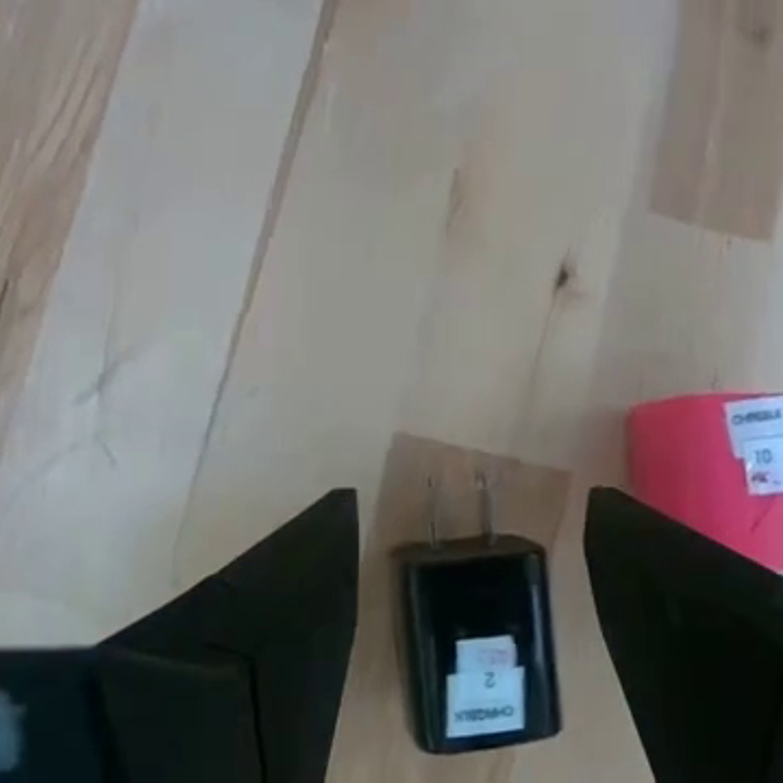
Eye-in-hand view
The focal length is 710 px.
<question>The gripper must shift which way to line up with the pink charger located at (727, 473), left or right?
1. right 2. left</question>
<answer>1</answer>
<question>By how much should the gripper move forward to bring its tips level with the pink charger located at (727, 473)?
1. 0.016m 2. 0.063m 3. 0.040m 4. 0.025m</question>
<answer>3</answer>
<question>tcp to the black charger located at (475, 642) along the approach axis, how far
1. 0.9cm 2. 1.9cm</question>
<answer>2</answer>
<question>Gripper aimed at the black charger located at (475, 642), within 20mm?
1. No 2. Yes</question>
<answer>1</answer>
